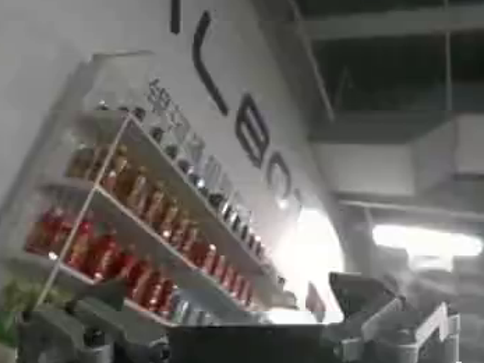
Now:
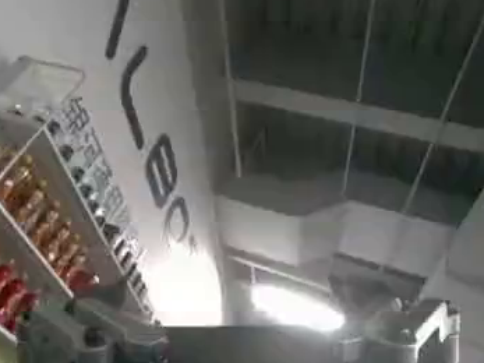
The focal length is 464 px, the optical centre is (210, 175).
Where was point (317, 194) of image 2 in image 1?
[420, 117]
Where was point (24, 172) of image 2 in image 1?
[123, 161]
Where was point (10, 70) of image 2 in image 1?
[89, 69]
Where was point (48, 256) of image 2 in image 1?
[163, 234]
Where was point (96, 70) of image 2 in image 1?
[166, 48]
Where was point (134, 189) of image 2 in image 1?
[229, 155]
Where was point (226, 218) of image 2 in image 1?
[328, 164]
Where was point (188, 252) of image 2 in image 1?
[297, 205]
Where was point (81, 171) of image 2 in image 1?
[175, 148]
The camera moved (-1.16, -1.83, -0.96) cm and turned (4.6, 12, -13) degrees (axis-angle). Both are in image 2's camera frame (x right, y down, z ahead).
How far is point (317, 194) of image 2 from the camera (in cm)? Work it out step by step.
Match in image 1: (420, 117)
Lens distortion: small
With the camera's turn undone = (420, 117) rotated by (-4.6, -12, 13) degrees = (315, 192)
Disparity in x = 315 - 317 = -2 px, too small to triangulate
Depth by eye ≈ 470.9 cm
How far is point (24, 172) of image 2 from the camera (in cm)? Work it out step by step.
Match in image 1: (123, 161)
Lens distortion: small
With the camera's turn undone = (123, 161) rotated by (-4.6, -12, 13) degrees = (19, 166)
Disparity in y = 166 - 172 = -6 px, too small to triangulate
Depth by eye ≈ 183.3 cm
